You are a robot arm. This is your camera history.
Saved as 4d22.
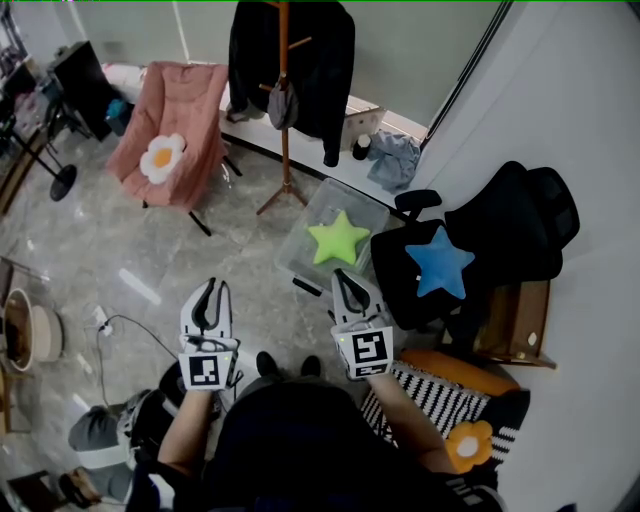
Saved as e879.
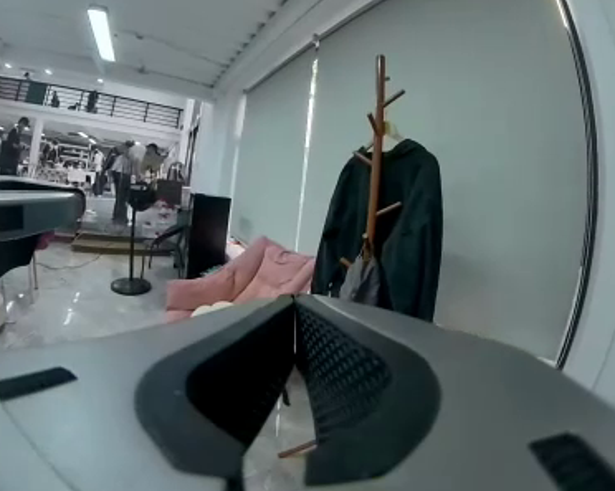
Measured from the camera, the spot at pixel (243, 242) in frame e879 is 3.09 m away.
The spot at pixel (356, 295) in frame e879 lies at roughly 0.83 m from the camera.
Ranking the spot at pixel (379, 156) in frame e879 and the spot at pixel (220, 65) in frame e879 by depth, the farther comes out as the spot at pixel (220, 65) in frame e879.
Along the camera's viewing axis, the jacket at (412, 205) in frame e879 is 0.68 m out.
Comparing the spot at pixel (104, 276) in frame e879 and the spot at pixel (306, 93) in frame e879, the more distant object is the spot at pixel (104, 276) in frame e879.
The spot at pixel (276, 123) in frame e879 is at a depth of 2.46 m.
